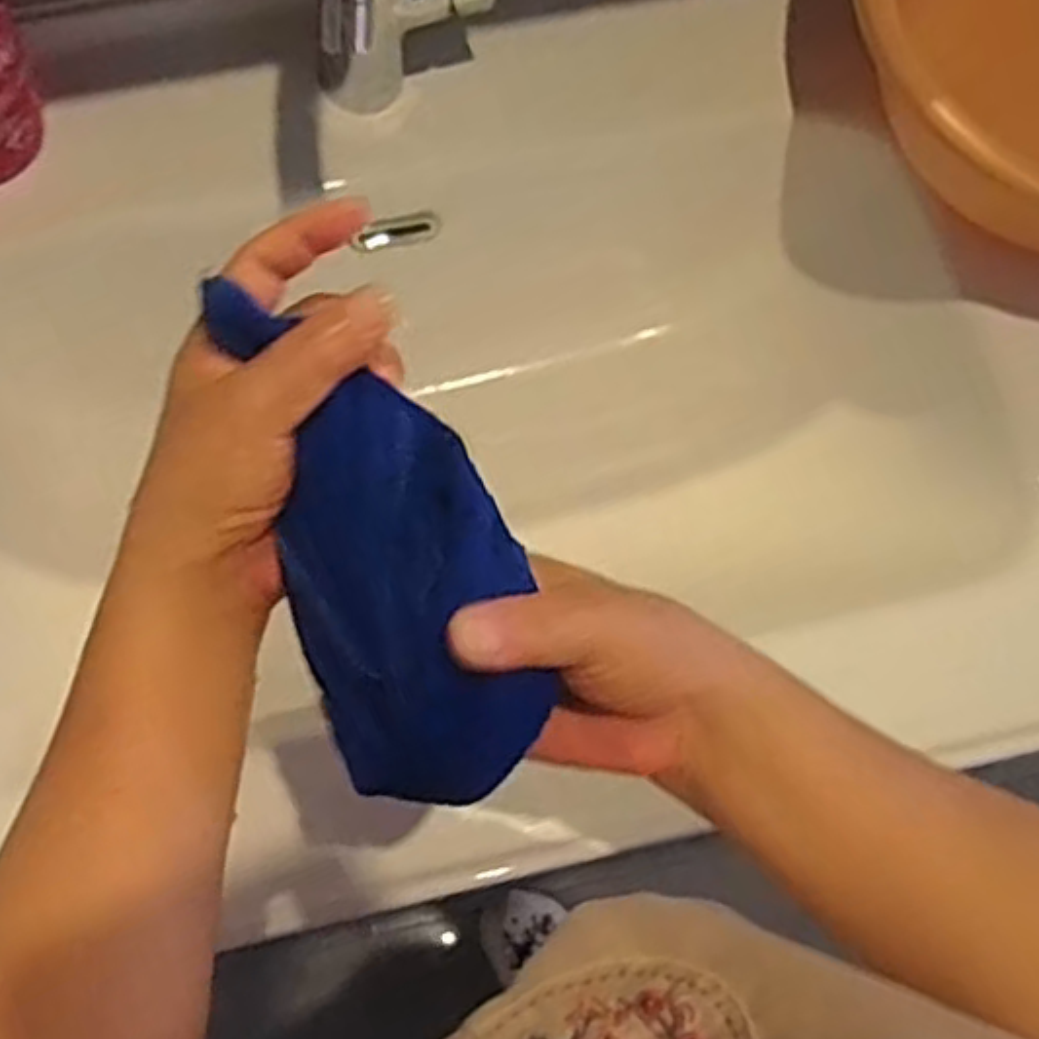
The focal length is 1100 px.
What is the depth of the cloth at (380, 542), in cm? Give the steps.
Edge pixels: (233, 281), (393, 801)
Physical size ~ 17.5 cm
Size in the image = sqrt((393 - 233)**2 + (801 - 281)**2) = 544 px
Distance from the camera = focal length * physical size / size in the image = 1100 * 17.5 / 544 = 35.4 cm
